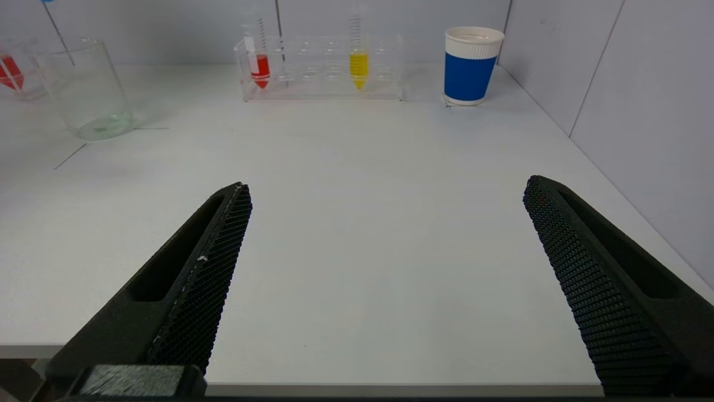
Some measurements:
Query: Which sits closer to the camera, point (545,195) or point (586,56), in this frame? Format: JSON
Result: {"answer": "point (545,195)"}
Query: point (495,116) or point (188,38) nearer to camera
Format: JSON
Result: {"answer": "point (495,116)"}
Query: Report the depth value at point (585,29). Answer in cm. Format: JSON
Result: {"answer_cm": 40.9}
